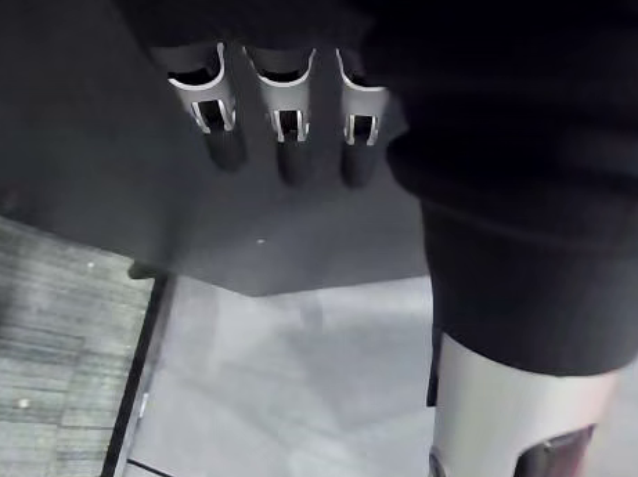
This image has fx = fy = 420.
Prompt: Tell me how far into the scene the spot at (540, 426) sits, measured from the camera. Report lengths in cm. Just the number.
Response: 7.2

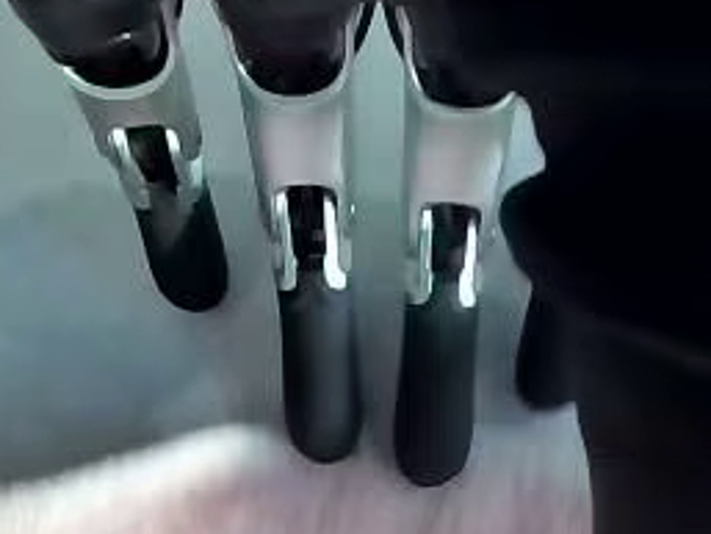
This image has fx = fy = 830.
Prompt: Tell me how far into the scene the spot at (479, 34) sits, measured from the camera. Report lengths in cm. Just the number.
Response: 6.2

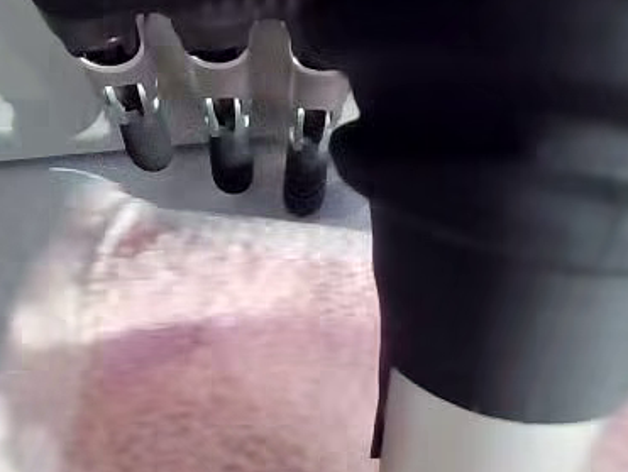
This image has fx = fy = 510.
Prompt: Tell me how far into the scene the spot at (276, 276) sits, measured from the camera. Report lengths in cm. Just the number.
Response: 14.4

